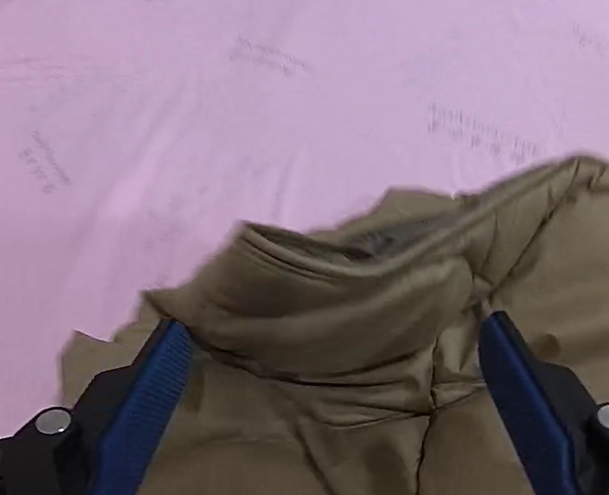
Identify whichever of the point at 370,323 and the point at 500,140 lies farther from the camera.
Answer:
the point at 500,140
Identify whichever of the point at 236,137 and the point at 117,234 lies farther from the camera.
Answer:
the point at 236,137
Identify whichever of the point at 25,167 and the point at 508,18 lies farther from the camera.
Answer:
the point at 508,18
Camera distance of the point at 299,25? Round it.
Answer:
46 centimetres
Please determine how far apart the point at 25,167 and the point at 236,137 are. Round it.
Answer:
18 centimetres
